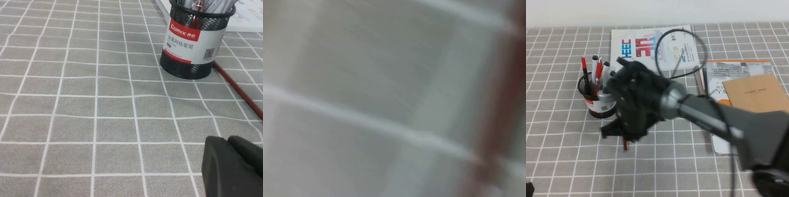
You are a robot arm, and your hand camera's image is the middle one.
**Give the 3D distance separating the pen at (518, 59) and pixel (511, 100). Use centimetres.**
1.1 cm

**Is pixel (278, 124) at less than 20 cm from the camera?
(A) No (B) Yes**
B

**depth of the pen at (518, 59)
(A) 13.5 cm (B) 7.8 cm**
A

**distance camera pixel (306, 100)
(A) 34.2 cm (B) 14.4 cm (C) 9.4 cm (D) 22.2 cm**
B

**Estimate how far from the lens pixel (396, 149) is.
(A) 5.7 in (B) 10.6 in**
A

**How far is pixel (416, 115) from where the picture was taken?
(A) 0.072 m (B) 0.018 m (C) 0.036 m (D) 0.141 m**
D

